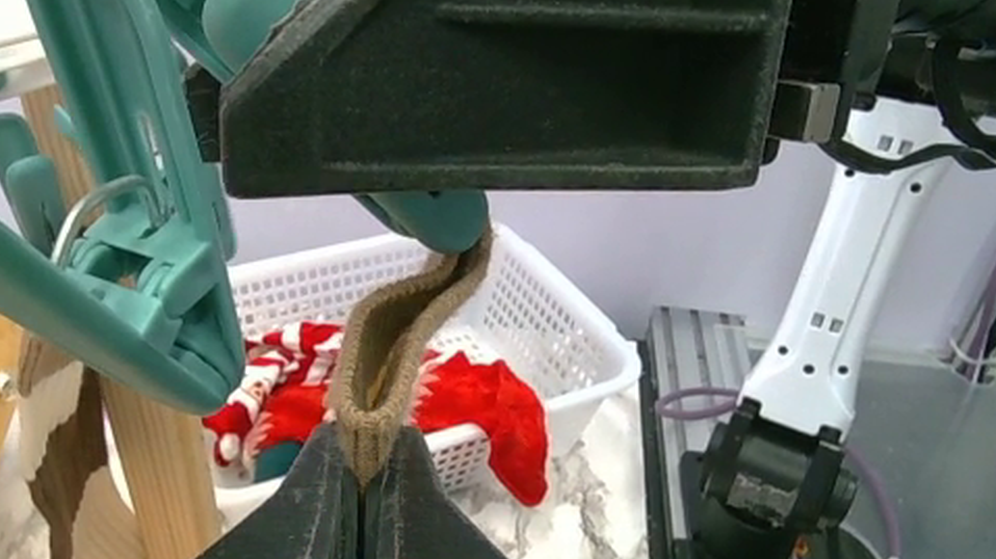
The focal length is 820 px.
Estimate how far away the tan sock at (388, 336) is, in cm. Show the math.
Real size ~ 1.3 cm
Edges: (350, 316), (423, 355)
Size in the image = sqrt((423 - 350)**2 + (355 - 316)**2) = 83 px
Depth = focal length * real size / size in the image = 820 * 1.3 / 83 = 12.8 cm
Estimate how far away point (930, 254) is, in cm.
73.9
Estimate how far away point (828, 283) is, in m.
0.47
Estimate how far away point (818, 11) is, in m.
0.13
